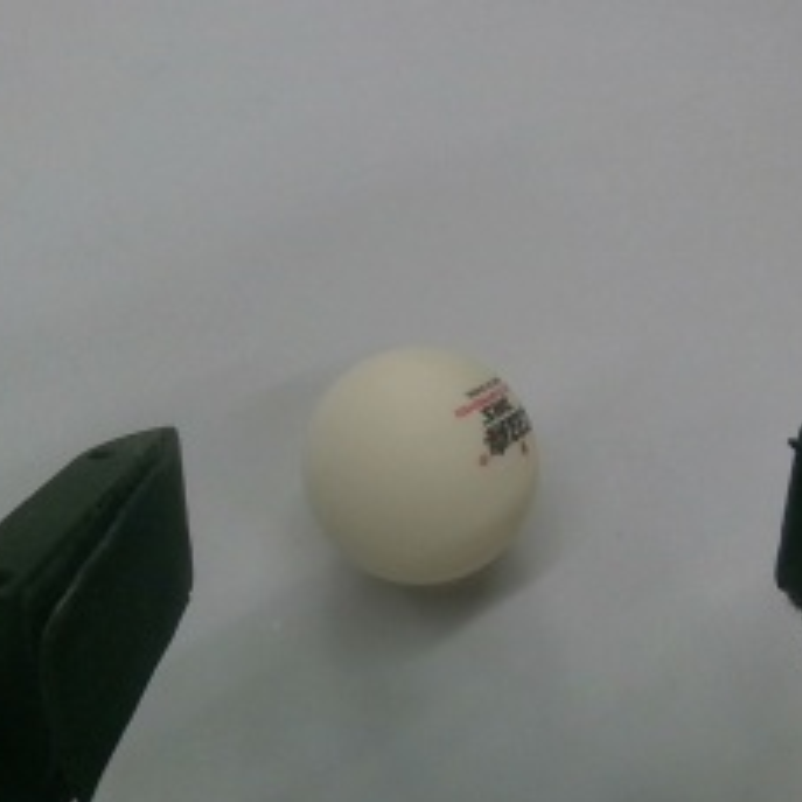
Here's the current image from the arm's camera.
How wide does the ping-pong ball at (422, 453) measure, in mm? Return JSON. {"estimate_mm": 37}
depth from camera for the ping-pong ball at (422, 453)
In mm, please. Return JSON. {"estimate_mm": 113}
